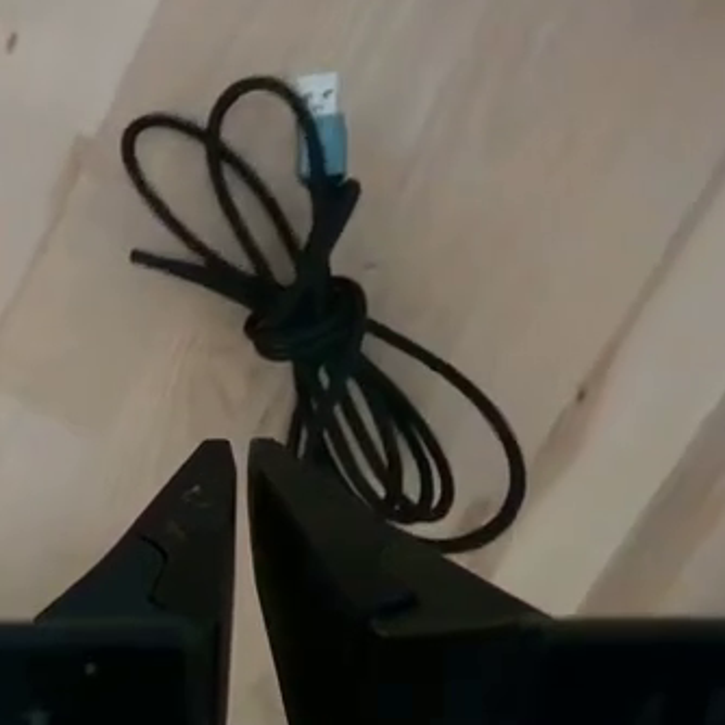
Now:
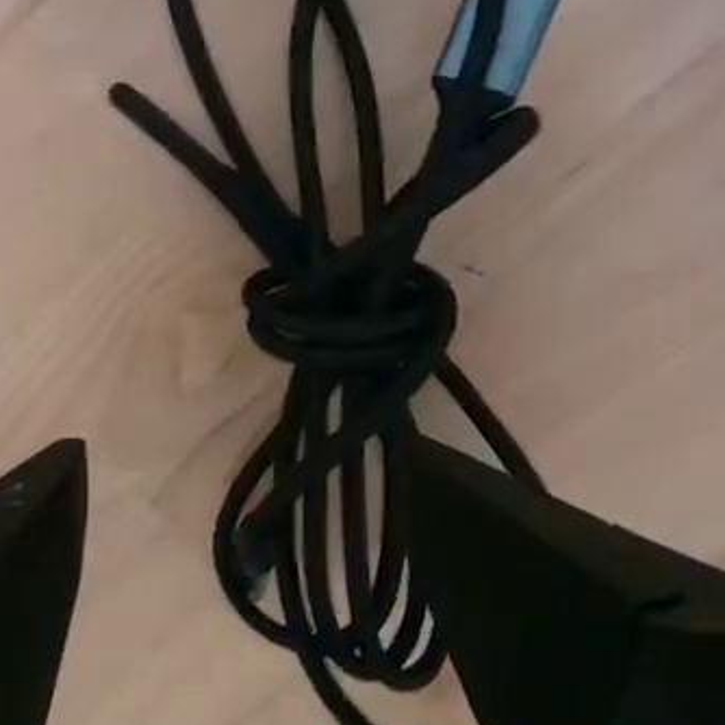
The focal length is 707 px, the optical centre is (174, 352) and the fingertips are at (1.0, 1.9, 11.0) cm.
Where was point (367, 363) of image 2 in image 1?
[329, 343]
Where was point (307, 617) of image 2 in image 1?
[361, 499]
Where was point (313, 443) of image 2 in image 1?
[319, 398]
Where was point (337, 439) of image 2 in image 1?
[331, 390]
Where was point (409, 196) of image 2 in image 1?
[313, 241]
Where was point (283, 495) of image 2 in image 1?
[315, 434]
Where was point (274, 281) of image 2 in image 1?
[259, 318]
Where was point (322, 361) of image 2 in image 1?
[305, 353]
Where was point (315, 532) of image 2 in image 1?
[341, 446]
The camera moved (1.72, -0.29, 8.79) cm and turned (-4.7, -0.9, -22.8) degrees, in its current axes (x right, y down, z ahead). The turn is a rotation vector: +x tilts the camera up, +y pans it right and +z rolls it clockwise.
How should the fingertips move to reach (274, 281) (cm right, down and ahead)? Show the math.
In image 1: (259, 318)
Lens distortion: small, but the parallax is too slight for a reliable depth
Depth by eye ≈ 14.5 cm
Right of the camera = (x - centre x) * depth / focal length = (274 - 174) * 14.5 / 707 = 2.1 cm
Down from the camera = (y - centre y) * depth / focal length = (281 - 352) * 14.5 / 707 = -1.5 cm
From the fingertips = (right, down, depth) - fingertips = (2.1, -1.5, 14.5) - (1.0, 1.9, 11.0) = (1.1, -3.4, 3.5) cm
Between the fingers? no
